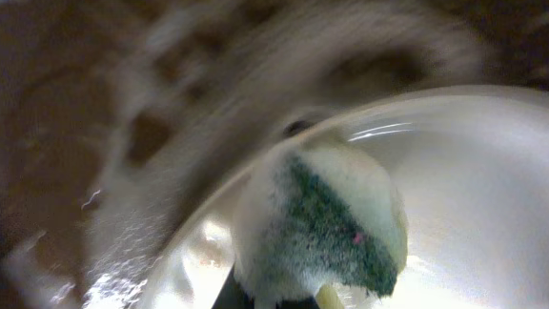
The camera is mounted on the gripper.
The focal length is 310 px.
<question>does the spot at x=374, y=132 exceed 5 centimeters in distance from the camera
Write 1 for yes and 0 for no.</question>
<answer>1</answer>
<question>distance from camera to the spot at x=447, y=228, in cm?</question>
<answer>approx. 11.0 centimeters</answer>
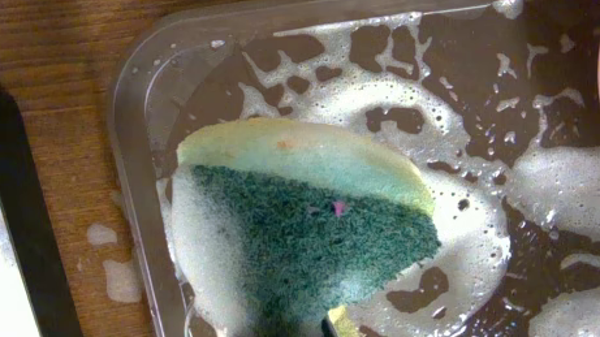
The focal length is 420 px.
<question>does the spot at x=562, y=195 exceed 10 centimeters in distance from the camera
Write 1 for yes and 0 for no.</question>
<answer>1</answer>
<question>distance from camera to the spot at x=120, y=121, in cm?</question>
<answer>approx. 20.2 centimeters</answer>
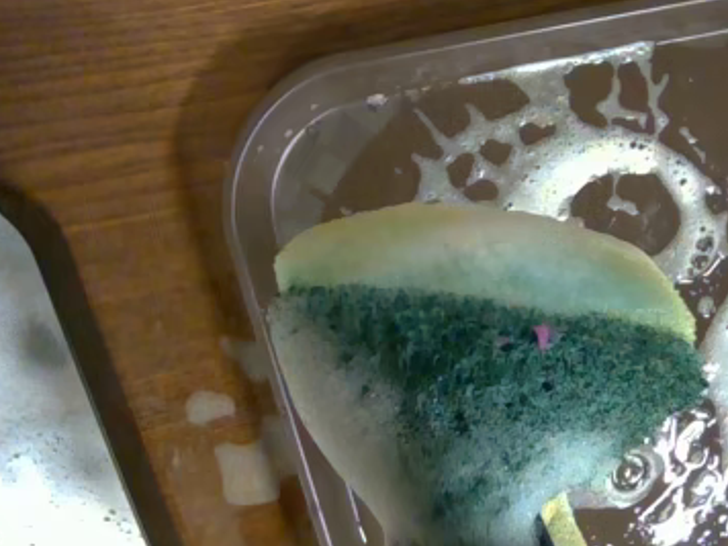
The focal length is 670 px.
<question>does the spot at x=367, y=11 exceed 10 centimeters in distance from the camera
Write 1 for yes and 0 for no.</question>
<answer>1</answer>
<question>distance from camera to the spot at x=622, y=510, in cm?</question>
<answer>approx. 26.1 centimeters</answer>
